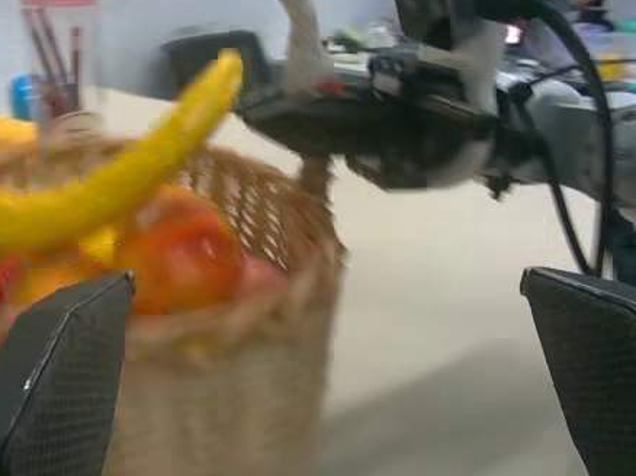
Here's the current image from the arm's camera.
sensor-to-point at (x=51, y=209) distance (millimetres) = 200
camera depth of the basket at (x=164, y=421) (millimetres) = 177
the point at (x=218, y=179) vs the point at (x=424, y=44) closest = point at (x=424, y=44)
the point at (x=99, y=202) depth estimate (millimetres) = 204
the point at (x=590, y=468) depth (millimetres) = 86
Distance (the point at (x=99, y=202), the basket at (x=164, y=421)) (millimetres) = 82
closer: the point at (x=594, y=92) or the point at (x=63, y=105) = point at (x=594, y=92)
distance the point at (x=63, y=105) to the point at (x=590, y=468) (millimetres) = 491
